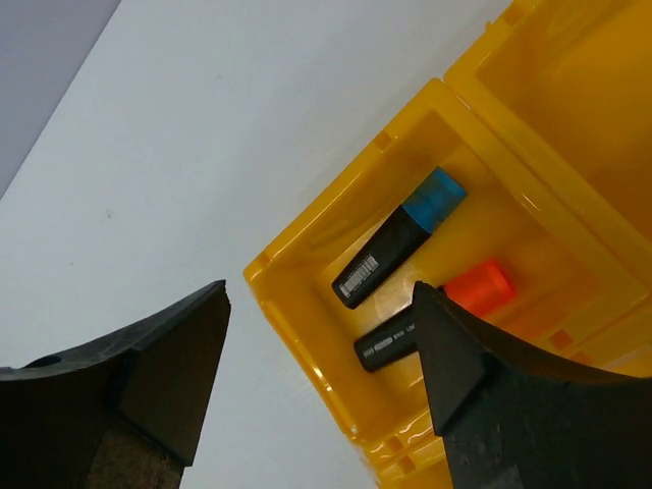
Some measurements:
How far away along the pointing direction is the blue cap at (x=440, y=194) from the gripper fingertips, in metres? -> Around 0.088 metres to go.
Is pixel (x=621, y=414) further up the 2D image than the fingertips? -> No.
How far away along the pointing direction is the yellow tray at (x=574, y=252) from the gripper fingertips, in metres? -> Around 0.013 metres to go.
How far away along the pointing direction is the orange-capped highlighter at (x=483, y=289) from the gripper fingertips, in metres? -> Around 0.035 metres to go.
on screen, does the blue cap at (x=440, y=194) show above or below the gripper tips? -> In the picture, the blue cap at (x=440, y=194) is above the gripper tips.
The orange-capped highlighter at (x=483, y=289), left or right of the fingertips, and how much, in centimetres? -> For the orange-capped highlighter at (x=483, y=289): 8.4 centimetres right.
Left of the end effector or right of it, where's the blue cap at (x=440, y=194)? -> Right.
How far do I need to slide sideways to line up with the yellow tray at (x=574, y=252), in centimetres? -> My estimate is 9.6 centimetres right.
